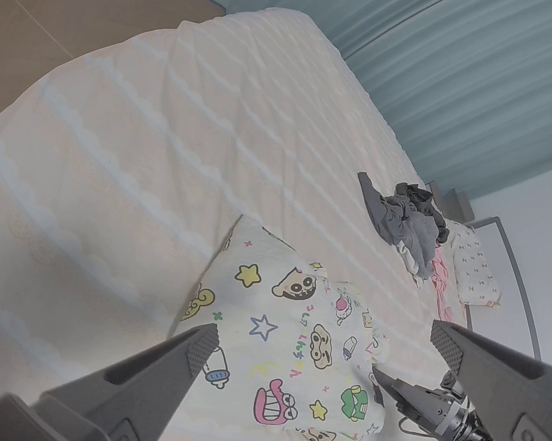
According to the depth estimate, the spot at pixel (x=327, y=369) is 0.220 m from the camera.
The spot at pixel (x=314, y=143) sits 0.467 m from the camera.
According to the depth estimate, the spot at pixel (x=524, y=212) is 1.152 m from the camera.
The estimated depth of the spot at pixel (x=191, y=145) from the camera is 0.265 m.
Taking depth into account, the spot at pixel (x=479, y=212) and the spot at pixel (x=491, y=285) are 0.779 m apart.
